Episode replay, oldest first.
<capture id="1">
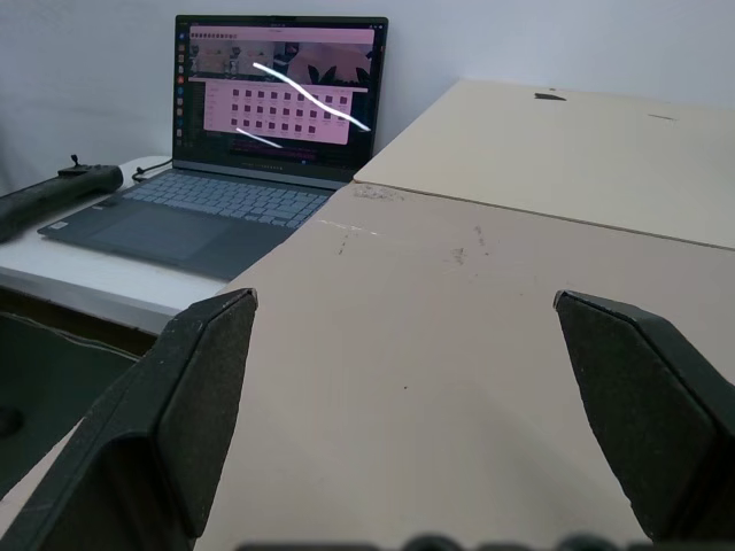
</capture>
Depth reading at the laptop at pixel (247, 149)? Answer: 25.5 inches.
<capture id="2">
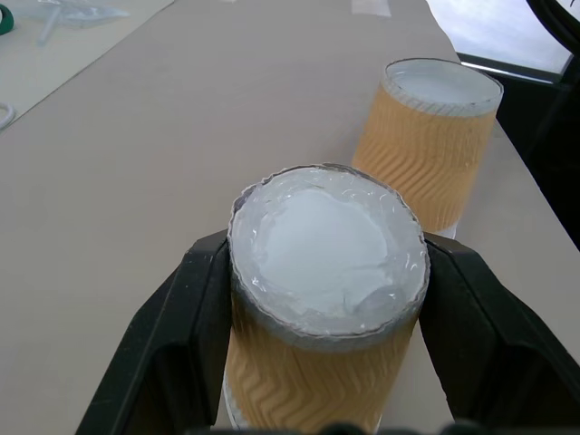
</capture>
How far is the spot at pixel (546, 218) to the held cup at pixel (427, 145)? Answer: 5.0 inches.
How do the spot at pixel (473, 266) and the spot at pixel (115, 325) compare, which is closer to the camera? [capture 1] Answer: The spot at pixel (473, 266).
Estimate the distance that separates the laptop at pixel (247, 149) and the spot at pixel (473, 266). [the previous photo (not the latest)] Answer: 20.4 inches.
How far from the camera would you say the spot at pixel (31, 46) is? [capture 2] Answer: 14.3 inches.
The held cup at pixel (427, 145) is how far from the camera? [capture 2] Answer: 5.7 inches.
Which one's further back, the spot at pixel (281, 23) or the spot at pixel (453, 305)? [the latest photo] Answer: The spot at pixel (281, 23).
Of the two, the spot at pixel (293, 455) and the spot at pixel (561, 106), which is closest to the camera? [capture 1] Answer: The spot at pixel (293, 455).
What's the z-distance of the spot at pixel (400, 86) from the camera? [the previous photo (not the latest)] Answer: 24.5 inches.
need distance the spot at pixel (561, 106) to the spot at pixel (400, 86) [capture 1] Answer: 8.6 inches.
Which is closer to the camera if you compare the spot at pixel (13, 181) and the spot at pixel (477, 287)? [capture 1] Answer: The spot at pixel (477, 287).
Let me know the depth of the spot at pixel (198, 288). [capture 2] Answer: 2.8 inches.
